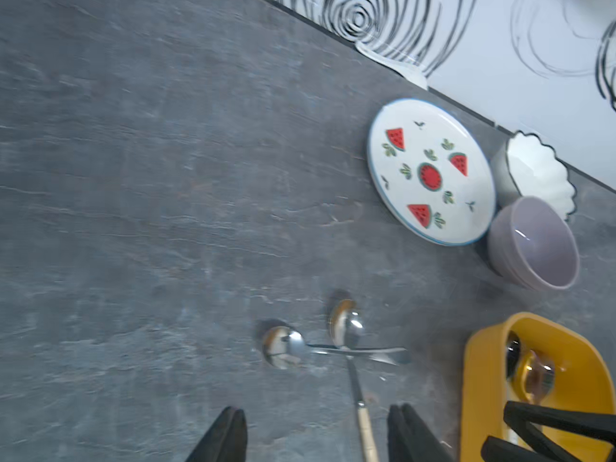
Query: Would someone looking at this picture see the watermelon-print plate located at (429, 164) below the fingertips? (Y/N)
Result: N.
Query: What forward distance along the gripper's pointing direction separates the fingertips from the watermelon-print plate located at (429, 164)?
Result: About 0.376 m along the axis.
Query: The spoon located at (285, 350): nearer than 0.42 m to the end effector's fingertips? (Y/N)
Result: Y.
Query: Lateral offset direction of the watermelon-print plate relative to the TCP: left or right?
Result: Right, no doubt.
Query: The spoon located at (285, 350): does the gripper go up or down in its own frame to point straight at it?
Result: Shift down.
